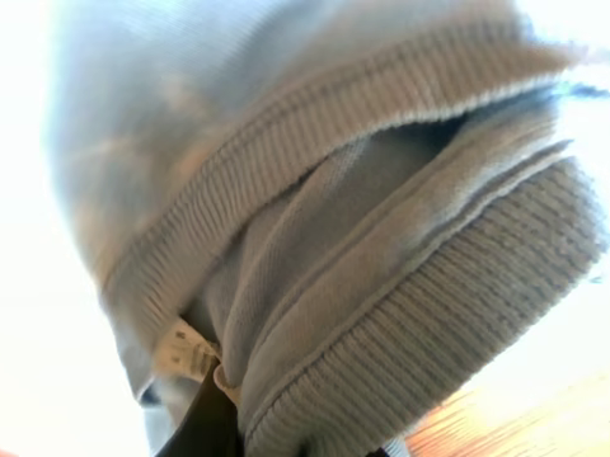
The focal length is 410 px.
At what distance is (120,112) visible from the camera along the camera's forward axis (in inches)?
5.31

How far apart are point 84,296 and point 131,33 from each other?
0.336 ft

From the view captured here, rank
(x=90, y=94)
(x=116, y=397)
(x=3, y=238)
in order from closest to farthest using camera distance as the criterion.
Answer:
(x=90, y=94) → (x=3, y=238) → (x=116, y=397)

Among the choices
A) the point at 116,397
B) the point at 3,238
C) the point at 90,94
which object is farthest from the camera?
the point at 116,397

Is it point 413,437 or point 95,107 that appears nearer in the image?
point 95,107

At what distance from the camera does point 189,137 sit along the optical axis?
0.131m

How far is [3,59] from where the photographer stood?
129mm

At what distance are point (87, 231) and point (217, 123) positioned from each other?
6.7cm

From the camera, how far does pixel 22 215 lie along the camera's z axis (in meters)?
0.152

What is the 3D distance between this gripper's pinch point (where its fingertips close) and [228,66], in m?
0.091

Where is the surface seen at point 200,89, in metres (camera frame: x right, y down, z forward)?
(-0.033, -0.044, 0.129)

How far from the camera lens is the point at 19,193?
0.149m

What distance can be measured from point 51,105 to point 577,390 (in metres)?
0.228

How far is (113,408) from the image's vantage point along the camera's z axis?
0.617 ft

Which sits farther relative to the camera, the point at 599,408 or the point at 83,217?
the point at 599,408

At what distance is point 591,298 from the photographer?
155mm

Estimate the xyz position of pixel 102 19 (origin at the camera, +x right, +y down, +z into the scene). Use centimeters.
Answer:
(-6.2, -6.4, 12.3)

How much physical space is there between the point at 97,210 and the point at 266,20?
3.45 inches

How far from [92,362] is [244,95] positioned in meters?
0.135

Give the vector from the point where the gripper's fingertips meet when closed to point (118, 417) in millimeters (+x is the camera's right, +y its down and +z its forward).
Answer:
(-83, 56, 95)

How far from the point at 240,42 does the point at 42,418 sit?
0.644 ft

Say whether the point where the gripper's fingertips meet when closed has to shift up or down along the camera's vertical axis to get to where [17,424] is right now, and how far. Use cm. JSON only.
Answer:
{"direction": "down", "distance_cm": 6.3}

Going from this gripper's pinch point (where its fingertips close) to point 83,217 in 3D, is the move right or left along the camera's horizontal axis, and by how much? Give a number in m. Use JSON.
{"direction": "left", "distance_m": 0.076}

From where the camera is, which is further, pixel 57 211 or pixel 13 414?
pixel 13 414

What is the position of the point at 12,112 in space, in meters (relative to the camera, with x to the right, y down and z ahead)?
(-0.102, -0.040, 0.137)

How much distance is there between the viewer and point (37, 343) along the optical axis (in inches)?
6.86

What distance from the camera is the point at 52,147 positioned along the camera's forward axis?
0.142 meters
